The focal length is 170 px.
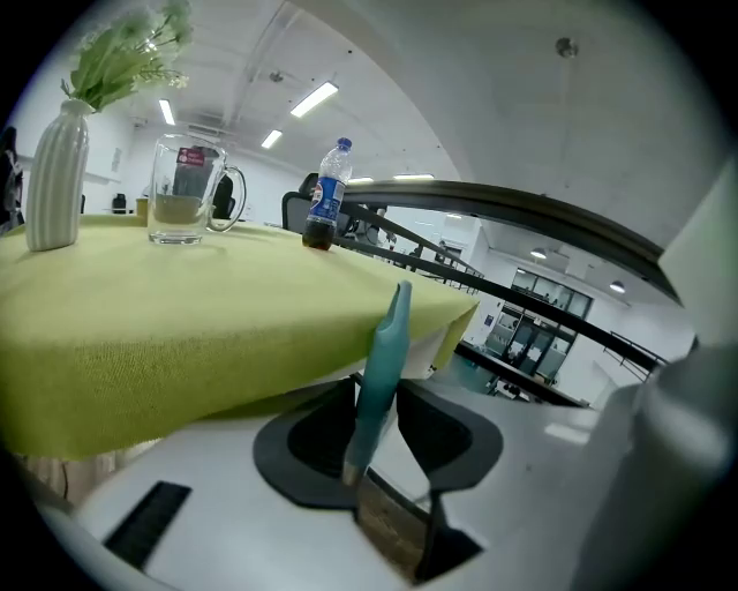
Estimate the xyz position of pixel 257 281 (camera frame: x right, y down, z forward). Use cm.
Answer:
(-6.7, -0.8, 9.2)

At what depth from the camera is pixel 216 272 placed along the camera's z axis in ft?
0.275

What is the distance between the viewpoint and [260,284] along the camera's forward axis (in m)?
0.089

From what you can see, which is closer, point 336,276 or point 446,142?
point 336,276

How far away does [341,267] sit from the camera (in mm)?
205

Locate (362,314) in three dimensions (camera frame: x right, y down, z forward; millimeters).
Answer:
(-5, 11, 94)

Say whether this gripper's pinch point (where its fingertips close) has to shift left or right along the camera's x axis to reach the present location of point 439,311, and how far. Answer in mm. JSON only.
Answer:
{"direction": "right", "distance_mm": 55}

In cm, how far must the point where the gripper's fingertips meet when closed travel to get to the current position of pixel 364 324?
4.2

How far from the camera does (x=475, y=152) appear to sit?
166.5 centimetres

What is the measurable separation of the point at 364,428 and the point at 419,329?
0.079 m

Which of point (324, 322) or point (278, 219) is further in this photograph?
point (278, 219)

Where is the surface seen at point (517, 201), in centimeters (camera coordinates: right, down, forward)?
(32.7, -21.1, 29.8)

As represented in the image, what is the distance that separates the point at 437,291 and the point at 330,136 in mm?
5277

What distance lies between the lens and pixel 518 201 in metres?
0.296

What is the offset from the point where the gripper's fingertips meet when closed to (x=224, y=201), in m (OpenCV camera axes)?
(-0.891, -0.612, 0.673)

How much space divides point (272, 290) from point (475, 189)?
0.483 metres

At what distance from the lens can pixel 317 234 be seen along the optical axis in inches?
12.35

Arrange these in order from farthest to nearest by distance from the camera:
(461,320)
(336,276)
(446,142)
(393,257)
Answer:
(446,142)
(393,257)
(461,320)
(336,276)

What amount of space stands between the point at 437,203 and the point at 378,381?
1.613 feet

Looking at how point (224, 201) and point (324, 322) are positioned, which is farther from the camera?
point (224, 201)

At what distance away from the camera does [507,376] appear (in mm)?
340

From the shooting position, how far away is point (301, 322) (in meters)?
0.069

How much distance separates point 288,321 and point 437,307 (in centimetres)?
12.7

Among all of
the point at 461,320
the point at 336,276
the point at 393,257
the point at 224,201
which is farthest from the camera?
the point at 224,201

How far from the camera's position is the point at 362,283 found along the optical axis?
15.7 centimetres

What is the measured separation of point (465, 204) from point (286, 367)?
0.493m

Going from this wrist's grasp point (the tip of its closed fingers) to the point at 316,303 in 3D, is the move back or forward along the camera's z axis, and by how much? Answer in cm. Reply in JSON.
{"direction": "back", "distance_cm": 2.1}
